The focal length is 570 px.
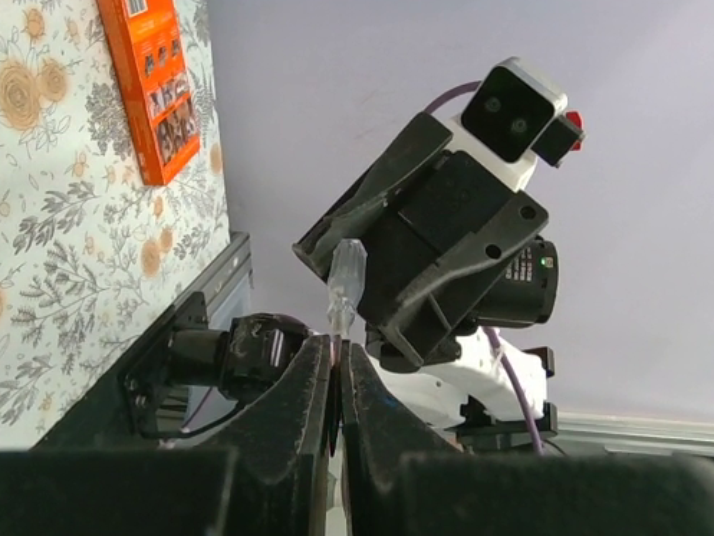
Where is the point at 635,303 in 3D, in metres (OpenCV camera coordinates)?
(0.409, 0.053, 0.835)

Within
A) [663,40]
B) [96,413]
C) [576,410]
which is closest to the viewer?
[96,413]

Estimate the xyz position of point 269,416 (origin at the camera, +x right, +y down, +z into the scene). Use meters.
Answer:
(-0.014, 0.024, 0.089)

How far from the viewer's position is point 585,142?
74.8 cm

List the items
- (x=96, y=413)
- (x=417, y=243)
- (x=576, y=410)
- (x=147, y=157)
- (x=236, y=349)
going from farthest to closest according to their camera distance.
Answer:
(x=576, y=410) → (x=236, y=349) → (x=147, y=157) → (x=96, y=413) → (x=417, y=243)

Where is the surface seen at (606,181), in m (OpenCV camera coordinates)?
(0.335, -0.115, 0.765)

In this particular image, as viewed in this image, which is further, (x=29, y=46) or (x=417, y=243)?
(x=29, y=46)

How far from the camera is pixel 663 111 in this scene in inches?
28.32

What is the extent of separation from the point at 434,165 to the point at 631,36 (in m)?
0.541

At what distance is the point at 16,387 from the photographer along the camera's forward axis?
375 mm

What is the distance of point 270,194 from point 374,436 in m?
0.768

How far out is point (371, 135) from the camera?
776 mm

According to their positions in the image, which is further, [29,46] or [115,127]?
[115,127]

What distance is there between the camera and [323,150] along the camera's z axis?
791mm

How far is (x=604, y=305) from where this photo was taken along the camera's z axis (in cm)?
84.2

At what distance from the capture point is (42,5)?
391mm

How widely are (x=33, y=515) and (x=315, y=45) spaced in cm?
76.9

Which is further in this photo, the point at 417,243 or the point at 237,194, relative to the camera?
the point at 237,194

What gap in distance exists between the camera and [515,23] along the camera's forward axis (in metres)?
0.699

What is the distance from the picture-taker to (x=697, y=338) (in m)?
0.846

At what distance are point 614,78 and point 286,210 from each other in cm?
46.6

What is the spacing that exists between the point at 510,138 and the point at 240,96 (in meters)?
0.550

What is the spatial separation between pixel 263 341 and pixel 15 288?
24.3cm
